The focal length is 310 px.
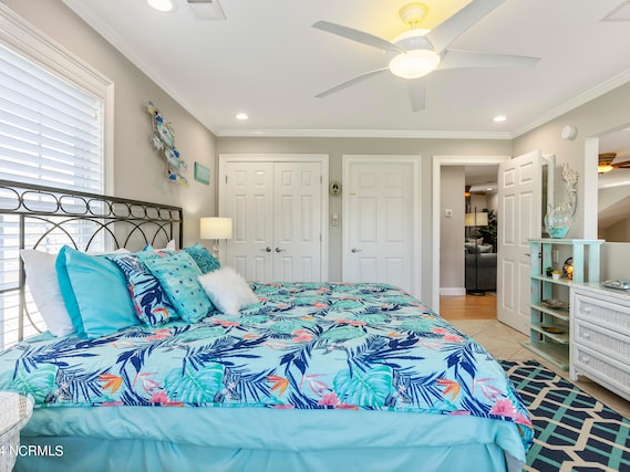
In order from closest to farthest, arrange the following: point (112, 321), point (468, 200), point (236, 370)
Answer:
point (236, 370) → point (112, 321) → point (468, 200)

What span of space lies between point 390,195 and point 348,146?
85cm

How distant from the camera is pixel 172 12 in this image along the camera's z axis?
1.86 metres

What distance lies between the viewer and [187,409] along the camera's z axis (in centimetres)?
120

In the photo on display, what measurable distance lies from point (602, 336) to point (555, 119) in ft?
7.52

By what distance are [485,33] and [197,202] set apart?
9.90 ft

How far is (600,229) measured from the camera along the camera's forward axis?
791 cm

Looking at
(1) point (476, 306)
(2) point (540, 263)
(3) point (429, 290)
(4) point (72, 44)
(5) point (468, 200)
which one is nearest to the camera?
(4) point (72, 44)

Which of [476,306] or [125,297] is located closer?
[125,297]

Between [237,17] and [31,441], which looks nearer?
[31,441]

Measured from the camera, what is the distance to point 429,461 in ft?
3.86

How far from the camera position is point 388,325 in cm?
158

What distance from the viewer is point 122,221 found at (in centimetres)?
218

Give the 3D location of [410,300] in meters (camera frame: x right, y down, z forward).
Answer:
(0.68, 0.46, 2.15)

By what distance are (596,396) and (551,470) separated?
109 centimetres

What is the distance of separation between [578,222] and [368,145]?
7.92ft

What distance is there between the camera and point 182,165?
2.96 meters

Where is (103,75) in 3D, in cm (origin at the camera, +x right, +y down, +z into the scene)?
(-136, -104, 199)

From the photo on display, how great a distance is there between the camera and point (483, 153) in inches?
158

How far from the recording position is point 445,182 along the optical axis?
591 centimetres

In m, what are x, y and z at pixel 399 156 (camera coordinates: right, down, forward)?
(1.11, -1.05, 4.00)

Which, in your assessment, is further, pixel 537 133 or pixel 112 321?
pixel 537 133

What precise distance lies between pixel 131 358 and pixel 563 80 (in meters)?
3.68
